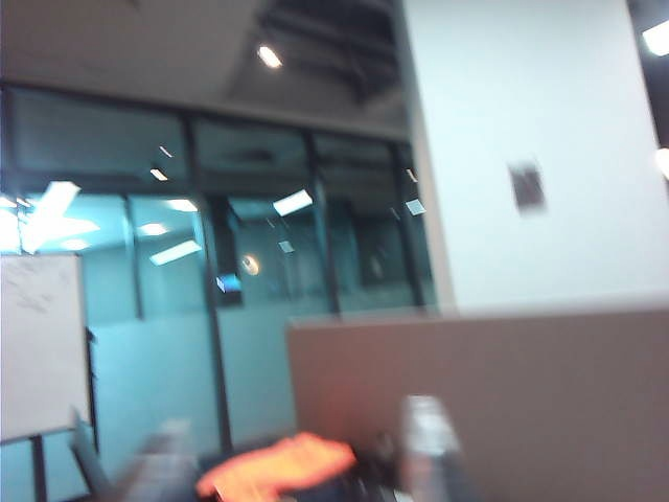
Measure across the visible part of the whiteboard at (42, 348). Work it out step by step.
Actual size: about 81.1 cm
Edges: (40, 257), (45, 431)
Apparent size = sqrt((45 - 40)^2 + (431 - 257)^2) = 174 px
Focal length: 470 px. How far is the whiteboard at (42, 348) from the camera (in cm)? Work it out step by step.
Distance = focal length * actual size / apparent size = 470 * 81.1 / 174 = 219.1 cm
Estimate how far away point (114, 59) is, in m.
2.57
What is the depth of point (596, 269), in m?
2.13
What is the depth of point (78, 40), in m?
2.37
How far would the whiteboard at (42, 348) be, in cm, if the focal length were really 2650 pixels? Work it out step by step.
Distance = focal length * actual size / apparent size = 2650 * 81.1 / 174 = 1235.1 cm
